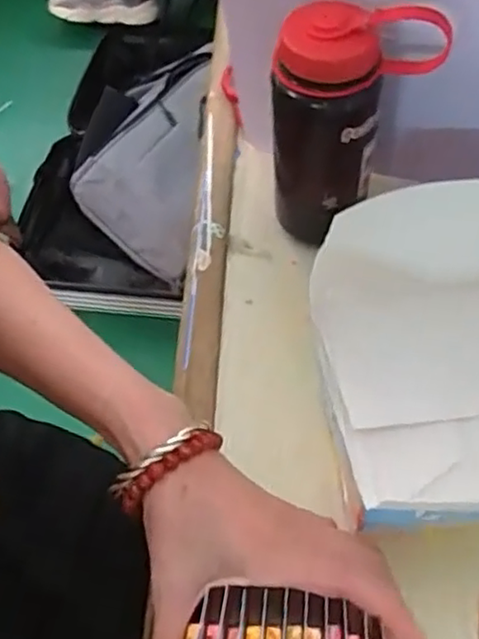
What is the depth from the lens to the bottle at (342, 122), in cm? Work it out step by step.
Edge pixels: (432, 6), (294, 239)
True size across the view: about 17.6 cm
Size in the image = sqrt((432 - 294)^2 + (239 - 6)^2) = 271 px
Focal length: about 640 px
Distance from the camera = focal length * true size / size in the image = 640 * 17.6 / 271 = 41.6 cm
